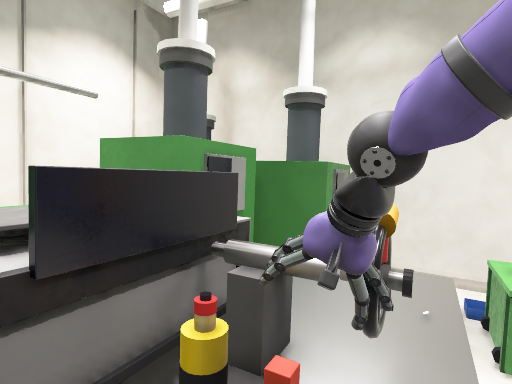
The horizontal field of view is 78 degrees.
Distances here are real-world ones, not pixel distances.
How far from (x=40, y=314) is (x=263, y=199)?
282.6 cm

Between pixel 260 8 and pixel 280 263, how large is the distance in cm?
504.2

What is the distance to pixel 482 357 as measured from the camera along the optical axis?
2.185 metres

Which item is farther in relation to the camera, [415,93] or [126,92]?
[126,92]

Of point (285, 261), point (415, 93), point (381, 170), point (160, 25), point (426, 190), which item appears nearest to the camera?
point (415, 93)

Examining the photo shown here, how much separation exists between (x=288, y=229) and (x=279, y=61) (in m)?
2.647

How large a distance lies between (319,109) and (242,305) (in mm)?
3076

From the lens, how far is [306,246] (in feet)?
1.306

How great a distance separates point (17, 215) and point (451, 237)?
4045 millimetres

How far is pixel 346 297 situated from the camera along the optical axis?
3.166 feet

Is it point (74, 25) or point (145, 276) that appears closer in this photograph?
point (145, 276)

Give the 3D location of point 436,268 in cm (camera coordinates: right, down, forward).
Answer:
(209.6, 88.9, 366.2)

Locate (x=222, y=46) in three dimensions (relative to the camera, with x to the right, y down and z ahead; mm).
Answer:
(-528, -2295, 4973)

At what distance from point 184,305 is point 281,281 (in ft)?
0.727

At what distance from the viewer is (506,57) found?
0.214 m

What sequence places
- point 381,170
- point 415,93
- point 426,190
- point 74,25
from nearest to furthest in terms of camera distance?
point 415,93 < point 381,170 < point 426,190 < point 74,25

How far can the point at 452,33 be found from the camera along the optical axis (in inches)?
138.02

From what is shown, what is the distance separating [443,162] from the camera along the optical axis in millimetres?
3591

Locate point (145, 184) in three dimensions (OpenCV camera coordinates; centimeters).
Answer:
(-18.4, -1.2, 52.5)

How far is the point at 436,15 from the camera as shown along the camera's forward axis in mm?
3573

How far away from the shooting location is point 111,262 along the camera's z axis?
19.39 inches

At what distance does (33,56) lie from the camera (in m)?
3.606

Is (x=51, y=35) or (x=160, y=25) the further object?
(x=160, y=25)
